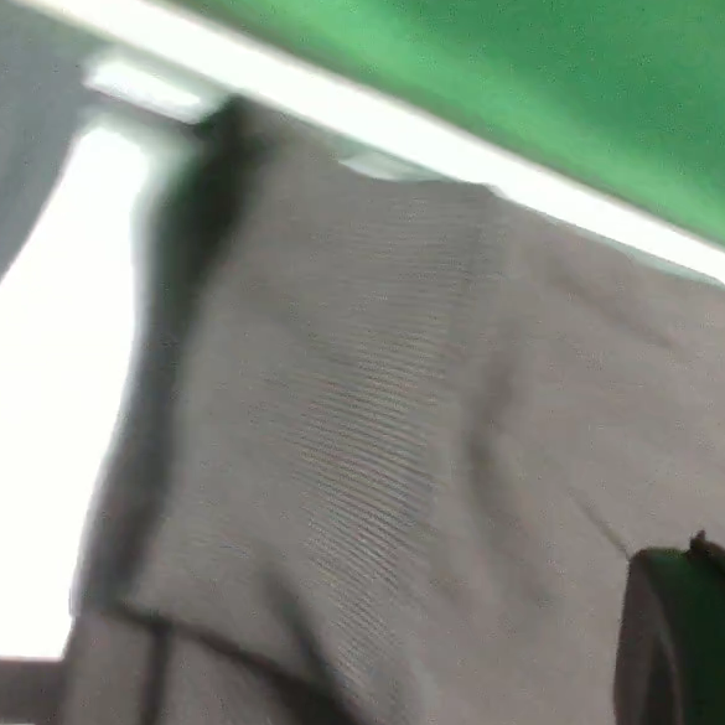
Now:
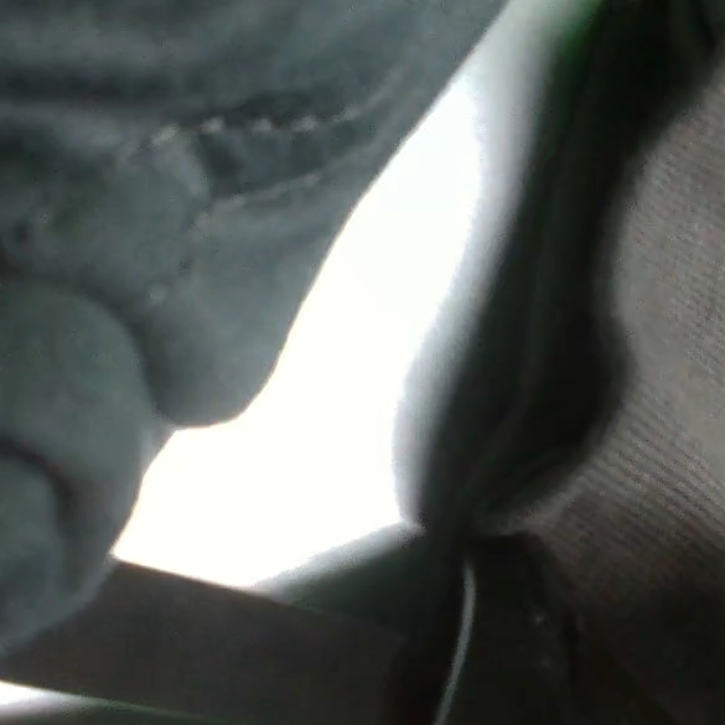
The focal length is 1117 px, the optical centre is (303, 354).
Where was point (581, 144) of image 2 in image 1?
[171, 263]
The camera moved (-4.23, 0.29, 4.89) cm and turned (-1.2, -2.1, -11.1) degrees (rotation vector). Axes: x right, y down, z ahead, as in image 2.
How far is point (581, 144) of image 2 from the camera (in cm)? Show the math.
In image 1: (171, 263)
Lens distortion: small
Without the rotation = (171, 263) rotated by (1.2, 2.1, 11.1) degrees = (234, 220)
Shift in x = 234 - 581 = -347 px
Pixels from centre = 234 - 303 = -69 px
Depth = (focal length * move right - pixels from centre * move ahead) / shift = (1117 * (-4.23) - (-69) * 4.89) / (-347) = (-4724.91 - (-337.41)) / (-347) = -4387.5 / (-347) = 12.6 cm
